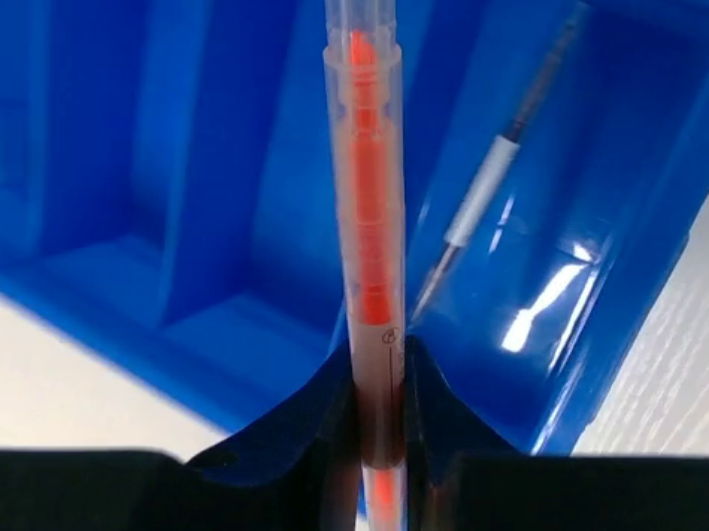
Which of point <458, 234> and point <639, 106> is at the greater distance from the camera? Point <458, 234>.
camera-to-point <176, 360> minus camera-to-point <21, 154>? -10 cm.
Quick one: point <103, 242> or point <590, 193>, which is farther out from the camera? Point <103, 242>.
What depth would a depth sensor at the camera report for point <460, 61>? 22 cm.
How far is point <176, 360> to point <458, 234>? 13 cm.
